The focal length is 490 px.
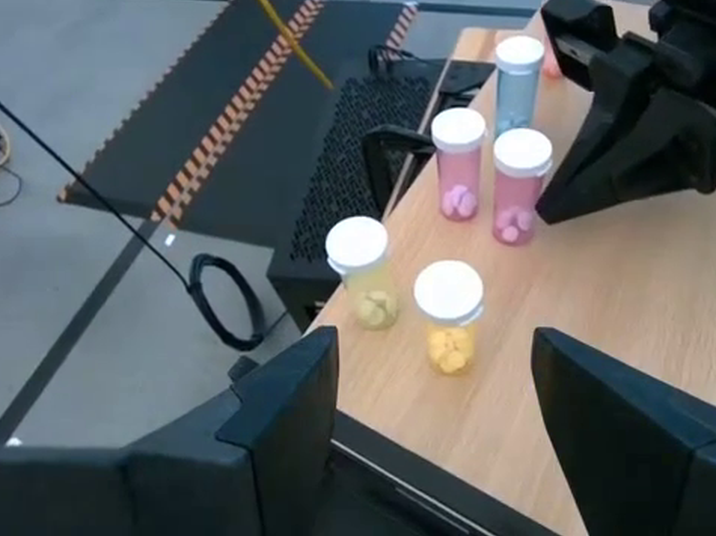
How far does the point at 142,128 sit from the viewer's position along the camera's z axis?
204.8cm

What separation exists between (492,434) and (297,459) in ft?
0.501

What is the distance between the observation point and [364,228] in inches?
8.27

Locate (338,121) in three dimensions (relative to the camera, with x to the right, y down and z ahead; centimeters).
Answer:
(-3.8, -30.1, 100.7)

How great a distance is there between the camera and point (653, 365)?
0.701ft

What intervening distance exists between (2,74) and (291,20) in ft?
4.750

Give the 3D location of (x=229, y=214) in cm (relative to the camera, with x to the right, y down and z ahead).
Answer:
(-43.0, -18.1, 168.5)

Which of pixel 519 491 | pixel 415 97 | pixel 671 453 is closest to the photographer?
pixel 671 453

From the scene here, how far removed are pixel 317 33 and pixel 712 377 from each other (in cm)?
235.4

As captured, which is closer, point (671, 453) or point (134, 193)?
point (671, 453)

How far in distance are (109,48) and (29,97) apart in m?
0.432

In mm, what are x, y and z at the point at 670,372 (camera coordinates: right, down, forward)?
(141, 47, 210)

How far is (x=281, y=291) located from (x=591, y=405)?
80.1 centimetres

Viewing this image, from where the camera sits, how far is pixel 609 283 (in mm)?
241

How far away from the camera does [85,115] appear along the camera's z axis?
2.184 m

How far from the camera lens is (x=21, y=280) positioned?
169.9 cm

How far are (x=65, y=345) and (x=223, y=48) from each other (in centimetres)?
148.6

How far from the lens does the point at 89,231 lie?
1.777 m

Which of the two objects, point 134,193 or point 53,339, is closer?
point 53,339

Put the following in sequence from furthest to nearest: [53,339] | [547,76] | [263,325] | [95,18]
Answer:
[95,18] → [53,339] → [263,325] → [547,76]

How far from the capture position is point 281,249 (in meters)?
0.846

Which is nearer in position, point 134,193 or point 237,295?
point 237,295

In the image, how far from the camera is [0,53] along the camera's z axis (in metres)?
2.616
